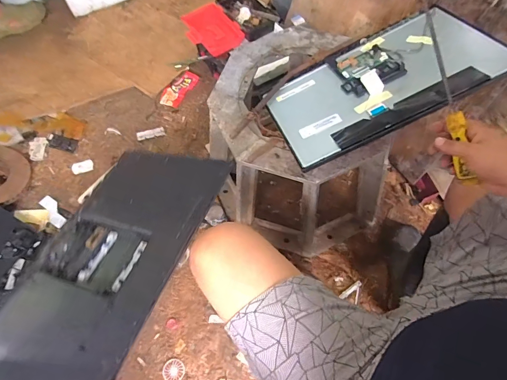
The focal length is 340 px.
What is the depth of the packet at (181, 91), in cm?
120.8
